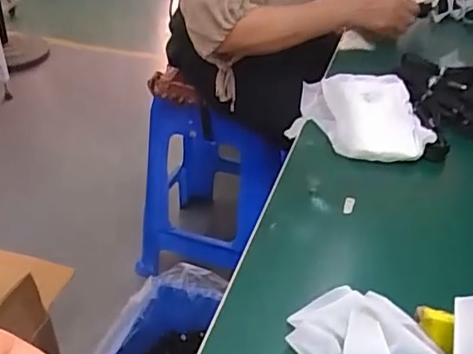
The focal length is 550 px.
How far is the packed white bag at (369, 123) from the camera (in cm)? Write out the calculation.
Endpoints: (284, 132), (436, 136)
Real size ≈ 20.2 cm
Apparent size = √((436 − 284)² + (136 − 132)²) = 152 px
Depth = focal length × real size / apparent size = 550 × 20.2 / 152 = 73.1 cm
